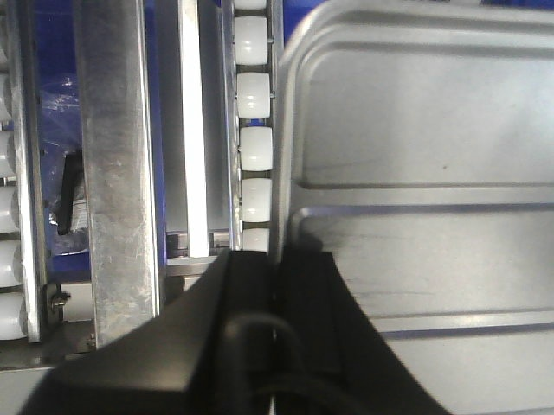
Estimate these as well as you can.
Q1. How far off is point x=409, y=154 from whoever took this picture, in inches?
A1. 4.7 inches

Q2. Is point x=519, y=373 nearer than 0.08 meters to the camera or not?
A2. no

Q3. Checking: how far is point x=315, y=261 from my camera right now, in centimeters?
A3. 10.3 centimeters

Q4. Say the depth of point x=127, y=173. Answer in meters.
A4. 0.252 meters

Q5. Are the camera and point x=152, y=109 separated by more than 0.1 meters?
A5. yes

